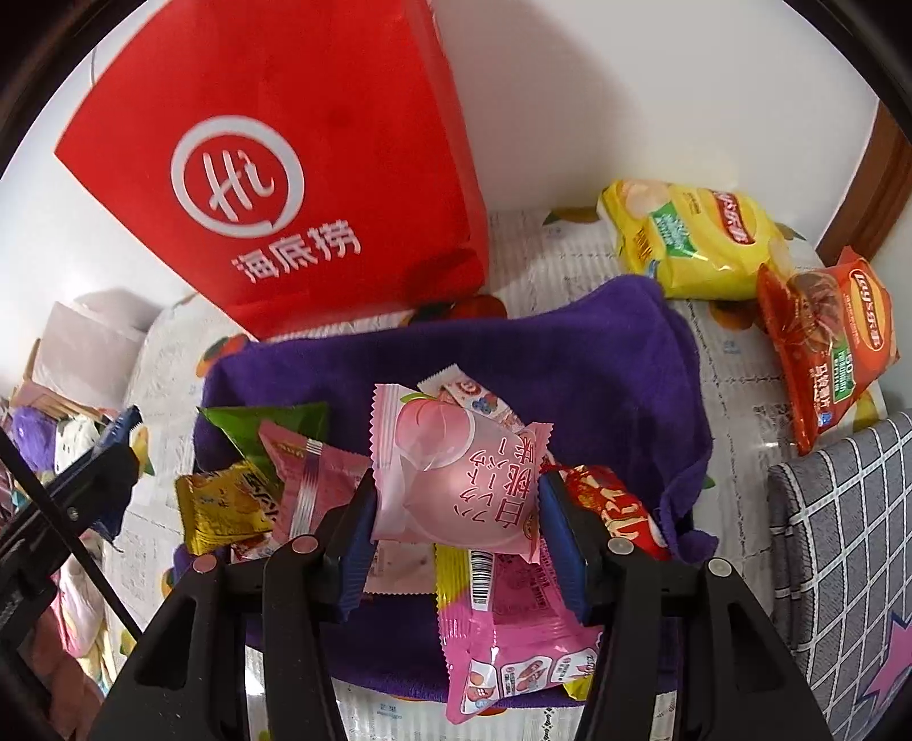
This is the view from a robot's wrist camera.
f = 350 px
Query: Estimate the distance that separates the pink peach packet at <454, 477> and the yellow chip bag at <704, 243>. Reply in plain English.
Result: In the real scene, the pink peach packet at <454, 477> and the yellow chip bag at <704, 243> are separated by 23 cm, point to point.
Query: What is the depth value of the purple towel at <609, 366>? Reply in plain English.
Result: The depth of the purple towel at <609, 366> is 19 cm.
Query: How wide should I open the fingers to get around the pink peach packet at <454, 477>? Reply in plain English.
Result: Side to side, the width of the pink peach packet at <454, 477> is about 5 cm.
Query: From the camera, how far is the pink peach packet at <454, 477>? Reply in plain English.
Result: The pink peach packet at <454, 477> is at a depth of 10 cm.
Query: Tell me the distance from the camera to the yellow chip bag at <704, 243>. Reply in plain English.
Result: The camera is separated from the yellow chip bag at <704, 243> by 19 cm.
